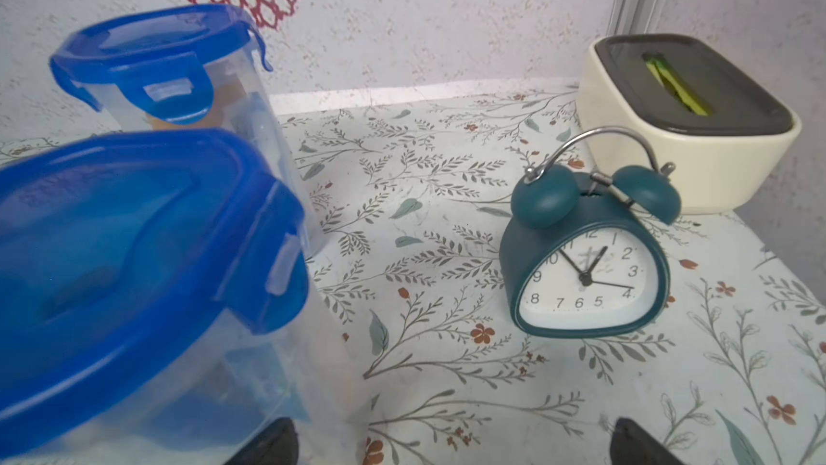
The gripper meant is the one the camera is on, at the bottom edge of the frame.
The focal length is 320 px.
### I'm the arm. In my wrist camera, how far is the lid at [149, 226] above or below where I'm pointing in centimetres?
up by 5

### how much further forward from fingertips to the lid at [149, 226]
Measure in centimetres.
2

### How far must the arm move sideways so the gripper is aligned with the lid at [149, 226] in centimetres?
left by 9

